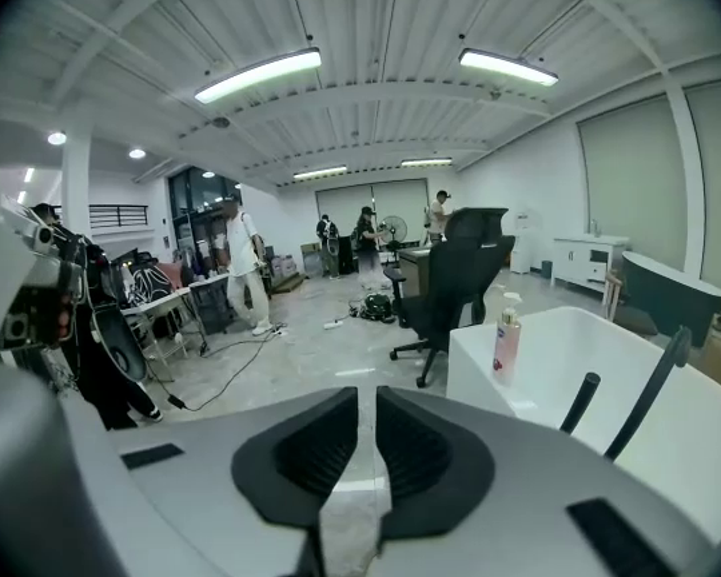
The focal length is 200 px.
- more remote of point (247,274) and point (552,247): Point (552,247).
- point (552,247) distance from point (439,390): 11.2 feet.
- depth diff point (439,390) - point (490,402): 2.2 feet.
- point (490,402) to point (247,274) dist: 8.3 feet.
- point (303,158) depth: 12.3 feet.
- camera distance point (322,151) minus point (339,382): 7.5 feet.
- Distance (point (303,158), point (339,382)): 14.0 feet.
